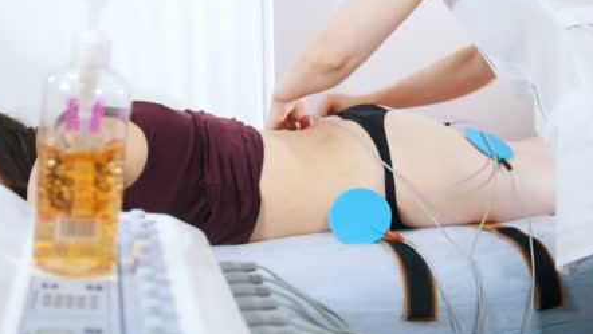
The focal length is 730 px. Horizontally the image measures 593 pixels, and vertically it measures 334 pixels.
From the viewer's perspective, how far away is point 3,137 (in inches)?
53.5

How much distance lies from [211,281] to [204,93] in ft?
4.56

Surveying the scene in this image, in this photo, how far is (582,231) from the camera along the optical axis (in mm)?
1024

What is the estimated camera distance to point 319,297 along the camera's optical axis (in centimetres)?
102

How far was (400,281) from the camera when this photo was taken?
3.54ft

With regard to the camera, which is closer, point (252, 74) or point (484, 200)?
point (484, 200)

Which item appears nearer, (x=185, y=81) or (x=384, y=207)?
(x=384, y=207)

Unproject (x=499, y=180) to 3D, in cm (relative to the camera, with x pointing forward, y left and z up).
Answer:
(145, -41, -3)

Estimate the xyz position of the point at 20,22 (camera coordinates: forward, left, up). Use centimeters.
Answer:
(182, 68, 36)

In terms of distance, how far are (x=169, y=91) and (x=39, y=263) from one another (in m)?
1.37

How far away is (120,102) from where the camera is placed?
27.4 inches

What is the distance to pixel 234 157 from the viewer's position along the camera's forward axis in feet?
4.27

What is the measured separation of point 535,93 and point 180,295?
0.79 m

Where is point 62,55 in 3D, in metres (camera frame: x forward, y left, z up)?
(1.85, 0.59, 0.28)

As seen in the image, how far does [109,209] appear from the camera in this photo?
0.64 meters

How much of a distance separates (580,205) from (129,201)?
716 mm

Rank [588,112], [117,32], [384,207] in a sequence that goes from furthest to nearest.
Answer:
1. [117,32]
2. [384,207]
3. [588,112]

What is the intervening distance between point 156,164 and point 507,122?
1392 millimetres

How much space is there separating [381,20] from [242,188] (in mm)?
382

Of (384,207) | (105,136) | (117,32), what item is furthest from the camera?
(117,32)

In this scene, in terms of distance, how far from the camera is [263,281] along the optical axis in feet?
2.72

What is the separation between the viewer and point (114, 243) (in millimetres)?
628
